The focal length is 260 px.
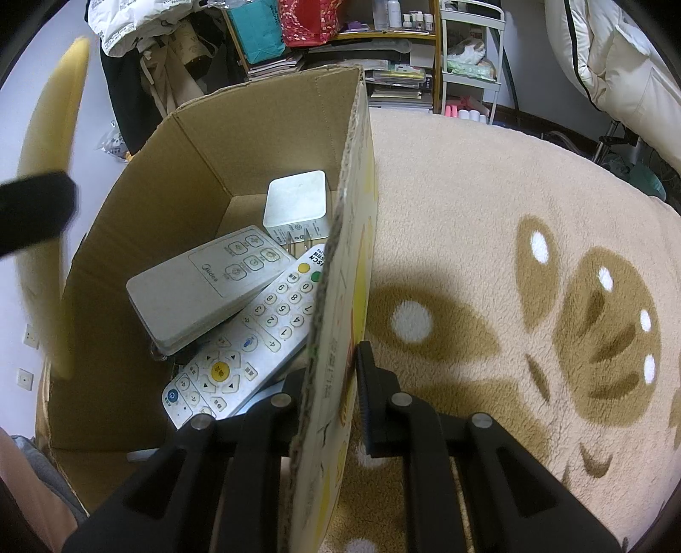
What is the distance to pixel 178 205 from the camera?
0.165 metres

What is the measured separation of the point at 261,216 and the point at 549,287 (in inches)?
9.38

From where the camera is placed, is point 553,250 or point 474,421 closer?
point 474,421

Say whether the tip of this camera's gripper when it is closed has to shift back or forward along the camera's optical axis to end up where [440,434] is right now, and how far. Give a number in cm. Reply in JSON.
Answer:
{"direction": "back", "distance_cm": 6.9}

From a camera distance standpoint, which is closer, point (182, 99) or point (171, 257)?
point (171, 257)

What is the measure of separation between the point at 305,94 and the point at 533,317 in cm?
20.7

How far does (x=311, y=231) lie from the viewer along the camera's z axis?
0.576 ft

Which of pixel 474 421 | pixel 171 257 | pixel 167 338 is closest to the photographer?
pixel 474 421

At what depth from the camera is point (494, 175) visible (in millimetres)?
205

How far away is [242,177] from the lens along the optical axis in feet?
0.671

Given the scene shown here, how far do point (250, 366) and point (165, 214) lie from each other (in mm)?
124

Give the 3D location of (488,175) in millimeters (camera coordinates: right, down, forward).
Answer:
(140, -101, 206)

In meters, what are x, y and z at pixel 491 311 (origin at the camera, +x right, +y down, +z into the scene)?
(0.100, 0.020, 0.152)

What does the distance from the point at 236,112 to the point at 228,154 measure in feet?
0.144

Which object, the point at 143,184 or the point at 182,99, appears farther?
the point at 182,99

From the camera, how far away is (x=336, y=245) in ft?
0.204

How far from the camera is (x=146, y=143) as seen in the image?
123mm

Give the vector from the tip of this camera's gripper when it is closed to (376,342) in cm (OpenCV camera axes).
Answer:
(2.1, 0.0, 2.7)

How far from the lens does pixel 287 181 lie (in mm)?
189

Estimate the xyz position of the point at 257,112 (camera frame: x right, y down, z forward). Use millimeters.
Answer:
(-55, -114, 143)

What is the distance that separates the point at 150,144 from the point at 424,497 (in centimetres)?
22.2

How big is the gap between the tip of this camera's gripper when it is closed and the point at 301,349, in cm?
2.4

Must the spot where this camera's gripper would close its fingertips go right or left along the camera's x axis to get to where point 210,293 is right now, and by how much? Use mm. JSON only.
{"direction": "left", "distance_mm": 75}

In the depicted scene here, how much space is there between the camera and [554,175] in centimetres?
19.8

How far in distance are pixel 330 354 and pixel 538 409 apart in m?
0.154

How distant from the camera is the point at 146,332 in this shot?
14.0 cm

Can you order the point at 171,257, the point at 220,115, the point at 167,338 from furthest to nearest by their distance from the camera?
1. the point at 171,257
2. the point at 220,115
3. the point at 167,338
